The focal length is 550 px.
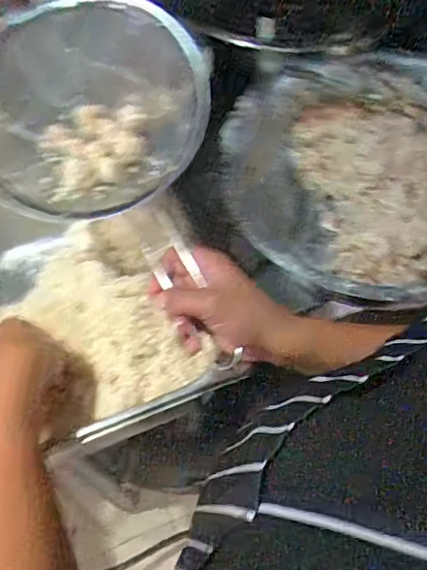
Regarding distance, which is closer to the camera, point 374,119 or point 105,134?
point 105,134

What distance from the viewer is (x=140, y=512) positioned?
1250 mm

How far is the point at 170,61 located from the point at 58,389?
0.340 metres

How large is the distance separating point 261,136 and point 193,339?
0.343 metres

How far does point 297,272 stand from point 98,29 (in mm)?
294

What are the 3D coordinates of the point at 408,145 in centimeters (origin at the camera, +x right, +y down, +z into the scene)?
(22.4, -16.0, 62.3)

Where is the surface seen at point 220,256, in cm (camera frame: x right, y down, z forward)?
(0.6, -2.3, 45.5)

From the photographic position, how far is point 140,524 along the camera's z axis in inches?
50.22

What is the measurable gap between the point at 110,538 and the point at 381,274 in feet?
3.357

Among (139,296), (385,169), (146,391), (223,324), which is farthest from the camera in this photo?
(385,169)

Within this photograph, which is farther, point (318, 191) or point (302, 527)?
point (318, 191)

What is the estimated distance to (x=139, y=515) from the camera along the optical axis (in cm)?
127.2

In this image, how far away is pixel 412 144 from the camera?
2.046 ft

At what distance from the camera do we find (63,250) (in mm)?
654

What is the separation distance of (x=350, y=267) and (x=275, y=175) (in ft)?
0.565

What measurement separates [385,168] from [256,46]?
0.696ft

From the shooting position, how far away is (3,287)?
667 millimetres

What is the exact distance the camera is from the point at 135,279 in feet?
1.855

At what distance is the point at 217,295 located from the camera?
1.443 feet

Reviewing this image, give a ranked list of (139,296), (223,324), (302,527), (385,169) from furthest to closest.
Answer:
(385,169) > (139,296) > (223,324) > (302,527)

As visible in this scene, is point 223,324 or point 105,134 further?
point 105,134

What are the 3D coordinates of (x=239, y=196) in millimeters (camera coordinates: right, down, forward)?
(34, -111, 695)

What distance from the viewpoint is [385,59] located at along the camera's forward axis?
686 mm
